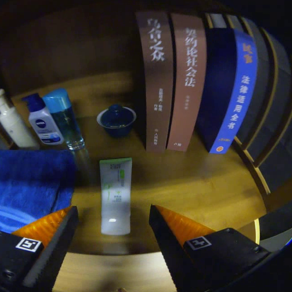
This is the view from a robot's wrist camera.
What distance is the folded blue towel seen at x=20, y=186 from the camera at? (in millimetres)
Roughly 133 mm from the viewpoint.

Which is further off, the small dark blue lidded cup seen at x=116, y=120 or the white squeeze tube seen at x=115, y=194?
That would be the small dark blue lidded cup.

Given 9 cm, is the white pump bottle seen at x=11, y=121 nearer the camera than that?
No

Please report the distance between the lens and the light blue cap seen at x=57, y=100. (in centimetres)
About 18.1 cm from the camera.

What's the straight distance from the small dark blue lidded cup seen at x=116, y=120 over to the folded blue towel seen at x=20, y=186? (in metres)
I'd say 0.205 m.

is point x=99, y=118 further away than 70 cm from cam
No

